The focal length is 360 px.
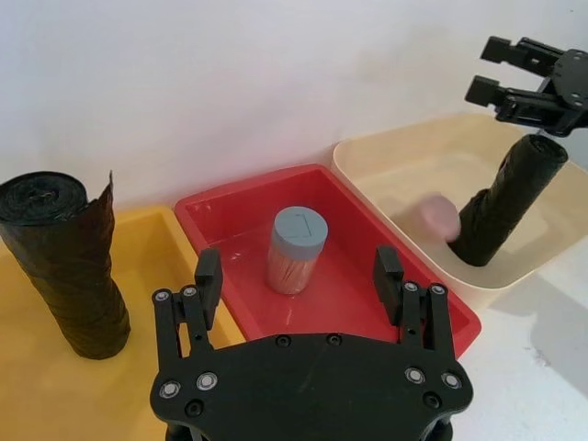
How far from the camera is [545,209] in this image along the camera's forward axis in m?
0.583

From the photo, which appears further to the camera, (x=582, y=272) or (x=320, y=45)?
(x=582, y=272)

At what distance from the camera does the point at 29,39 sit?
21.7 centimetres

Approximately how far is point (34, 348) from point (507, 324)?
18.72 inches

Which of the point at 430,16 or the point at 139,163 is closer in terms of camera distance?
the point at 139,163

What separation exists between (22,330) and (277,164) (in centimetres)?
29.0

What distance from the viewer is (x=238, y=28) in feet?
0.956

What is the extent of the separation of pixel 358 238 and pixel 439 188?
0.264 m

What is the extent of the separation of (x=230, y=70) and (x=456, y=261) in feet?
1.204

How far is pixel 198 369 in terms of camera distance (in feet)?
0.356

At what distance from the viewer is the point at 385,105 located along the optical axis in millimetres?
472

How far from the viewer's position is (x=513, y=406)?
34.9cm

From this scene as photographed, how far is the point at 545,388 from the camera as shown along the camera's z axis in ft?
1.209

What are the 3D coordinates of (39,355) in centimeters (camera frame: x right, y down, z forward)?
(-20.3, 10.7, 28.6)

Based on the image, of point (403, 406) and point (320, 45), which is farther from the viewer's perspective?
point (320, 45)

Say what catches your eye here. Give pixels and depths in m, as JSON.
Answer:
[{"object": "garbage bag", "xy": [505, 197], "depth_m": 0.401}, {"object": "kinked black roll", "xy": [69, 267], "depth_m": 0.211}]

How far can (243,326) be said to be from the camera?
27.2 centimetres

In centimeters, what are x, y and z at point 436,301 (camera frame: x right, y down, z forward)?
(5.8, 3.2, 14.5)
